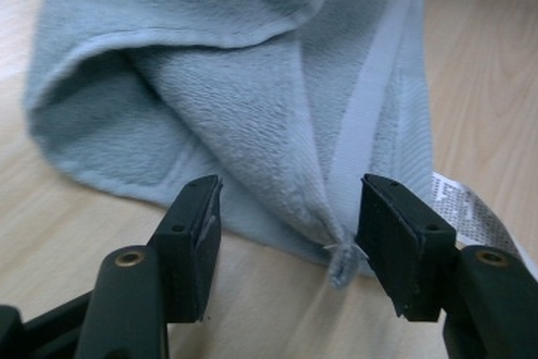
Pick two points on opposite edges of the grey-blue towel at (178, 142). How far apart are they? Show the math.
Real span: about 15.3 cm
Opposite edges: (36, 142), (431, 142)
Span in pixels = 431 - 36 = 395 px
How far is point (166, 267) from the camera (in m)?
0.067
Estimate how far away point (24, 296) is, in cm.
9.9
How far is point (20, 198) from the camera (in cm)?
11.4
